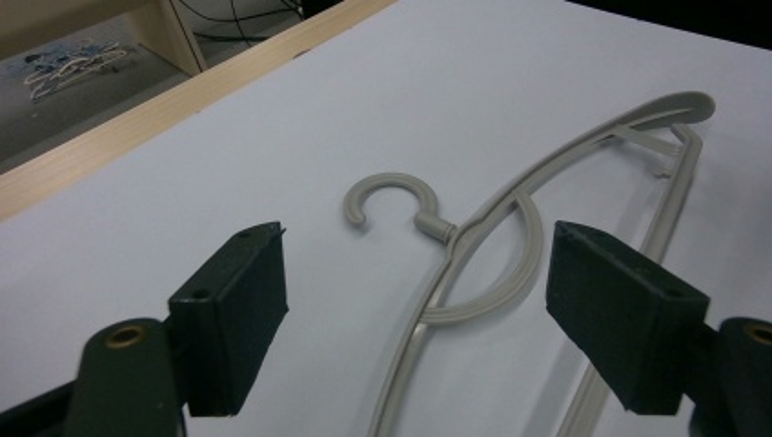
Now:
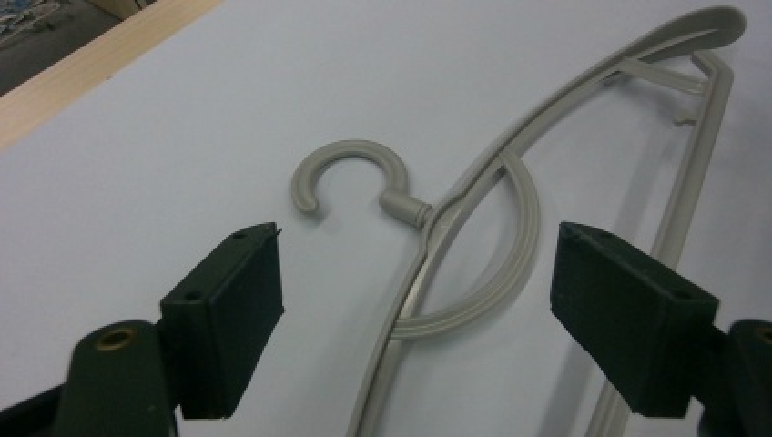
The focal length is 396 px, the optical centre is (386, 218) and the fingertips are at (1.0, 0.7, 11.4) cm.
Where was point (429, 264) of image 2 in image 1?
[452, 270]
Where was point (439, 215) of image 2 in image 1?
[462, 233]
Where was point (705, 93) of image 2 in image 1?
[680, 155]
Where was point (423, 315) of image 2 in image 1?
[446, 306]
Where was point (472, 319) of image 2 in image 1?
[486, 312]
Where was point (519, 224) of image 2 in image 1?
[526, 246]
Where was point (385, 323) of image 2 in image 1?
[415, 311]
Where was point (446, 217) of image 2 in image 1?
[468, 235]
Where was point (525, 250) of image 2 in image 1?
[530, 263]
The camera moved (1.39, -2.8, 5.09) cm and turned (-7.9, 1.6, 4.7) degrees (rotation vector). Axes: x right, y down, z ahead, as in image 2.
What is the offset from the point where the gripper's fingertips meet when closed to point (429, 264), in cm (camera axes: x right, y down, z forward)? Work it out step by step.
In image 1: (452, 270)
Lens distortion: small
With the camera's turn undone = (452, 270) rotated by (7.9, -1.6, -4.7) degrees = (442, 210)
Shift in y = 210 - 264 = -54 px
Pixels from centre = 210 - 218 = -8 px
Depth = (focal length × move down - pixels from centre × move ahead) / shift = (396 × (-2.8) - (-8) × 5.09) / (-54) = (-1108.8 - (-40.72)) / (-54) = -1068.08 / (-54) = 19.8 cm
Right of the camera = (x - centre x) × depth / focal length = (429 - 386) × 19.8 / 396 = 2.1 cm
Down from the camera = (y - centre y) × depth / focal length = (264 - 218) × 19.8 / 396 = 2.3 cm
From the fingertips = (right, down, depth) - fingertips = (2.1, 2.3, 19.8) - (1.0, 0.7, 11.4) = (1.1, 1.6, 8.4) cm
Is that point where the fingertips would close? no
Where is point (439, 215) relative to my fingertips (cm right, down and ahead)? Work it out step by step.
In image 1: (462, 233)
Lens distortion: small
With the camera's turn undone = (462, 233) rotated by (7.9, -1.6, -4.7) degrees = (450, 173)
Shift in y = 173 - 215 = -42 px
Pixels from centre = 173 - 218 = -45 px
Depth = (focal length × move down - pixels from centre × move ahead) / shift = (396 × (-2.8) - (-45) × 5.09) / (-42) = (-1108.8 - (-229.05)) / (-42) = -879.75 / (-42) = 20.9 cm
Right of the camera = (x - centre x) × depth / focal length = (439 - 386) × 20.9 / 396 = 2.8 cm
Down from the camera = (y - centre y) × depth / focal length = (215 - 218) × 20.9 / 396 = -0.2 cm
From the fingertips = (right, down, depth) - fingertips = (2.8, -0.2, 20.9) - (1.0, 0.7, 11.4) = (1.8, -0.9, 9.5) cm
Is that point where the fingertips would close? no
